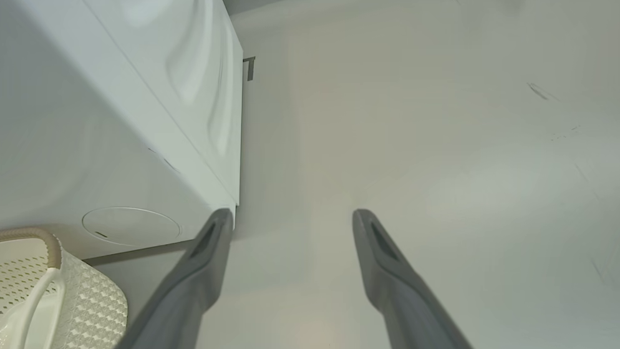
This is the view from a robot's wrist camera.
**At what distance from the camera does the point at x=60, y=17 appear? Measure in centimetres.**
19.6

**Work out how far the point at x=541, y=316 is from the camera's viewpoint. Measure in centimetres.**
28.8

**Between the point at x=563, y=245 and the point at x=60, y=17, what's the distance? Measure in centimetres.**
47.8

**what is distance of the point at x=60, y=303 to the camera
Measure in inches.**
10.2

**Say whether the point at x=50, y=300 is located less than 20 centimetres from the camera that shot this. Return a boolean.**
False

